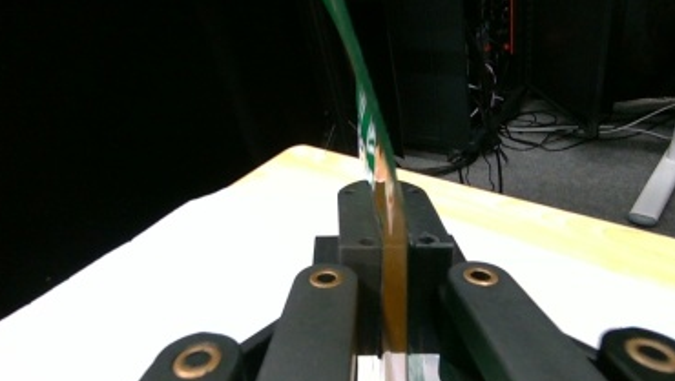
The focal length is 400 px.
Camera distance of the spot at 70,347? Roughly 32.0 centimetres from the viewpoint.
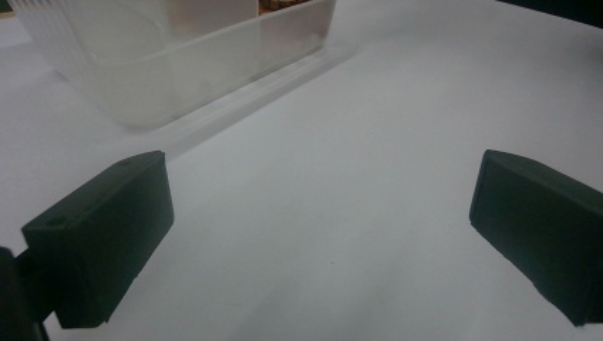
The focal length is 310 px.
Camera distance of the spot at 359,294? Roughly 13.9 centimetres from the viewpoint.
